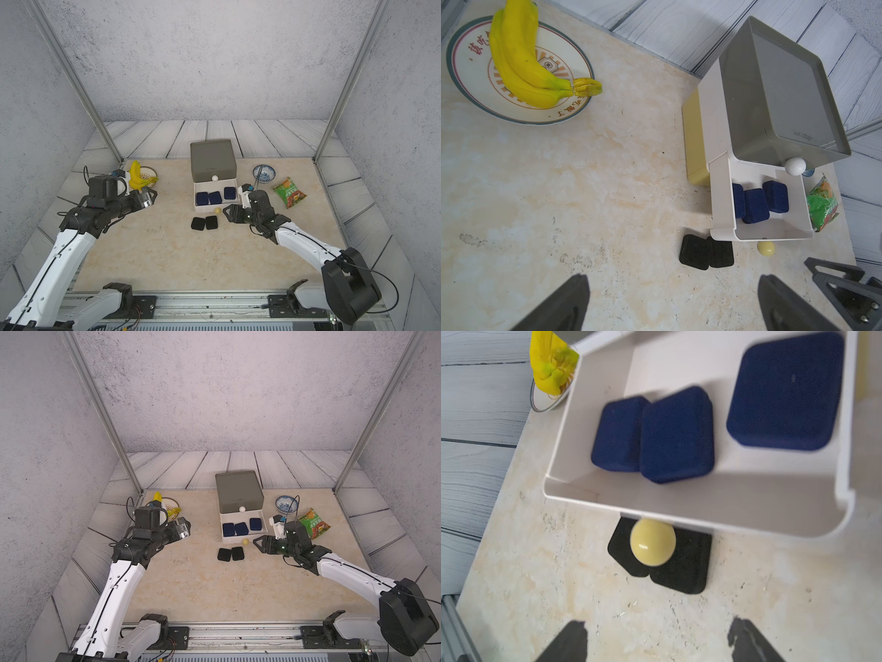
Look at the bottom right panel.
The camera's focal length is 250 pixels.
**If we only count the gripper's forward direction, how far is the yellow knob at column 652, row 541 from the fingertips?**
Approximately 5.9 centimetres

